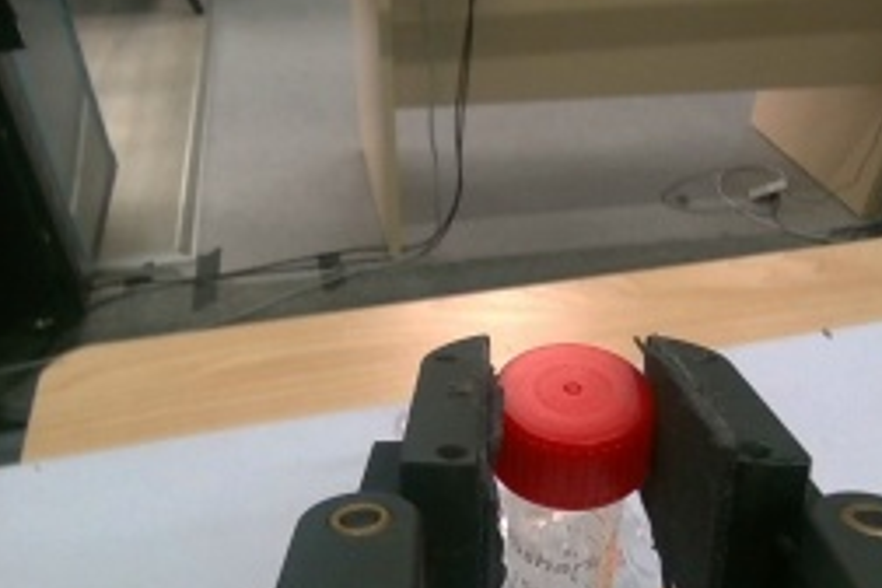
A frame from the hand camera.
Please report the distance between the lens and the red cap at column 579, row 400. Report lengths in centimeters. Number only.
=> 10.0
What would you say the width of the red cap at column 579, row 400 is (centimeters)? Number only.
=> 1.9
